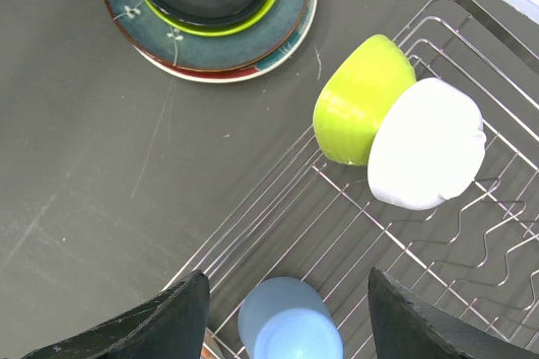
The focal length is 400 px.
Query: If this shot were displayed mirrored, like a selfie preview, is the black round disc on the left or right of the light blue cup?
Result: right
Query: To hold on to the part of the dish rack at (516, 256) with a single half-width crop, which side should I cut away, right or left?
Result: left
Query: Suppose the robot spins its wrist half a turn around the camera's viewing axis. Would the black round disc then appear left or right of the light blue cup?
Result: right
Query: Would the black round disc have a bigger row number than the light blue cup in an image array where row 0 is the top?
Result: no
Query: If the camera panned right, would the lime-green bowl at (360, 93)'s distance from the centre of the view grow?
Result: no
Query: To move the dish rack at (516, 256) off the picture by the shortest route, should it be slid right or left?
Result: right
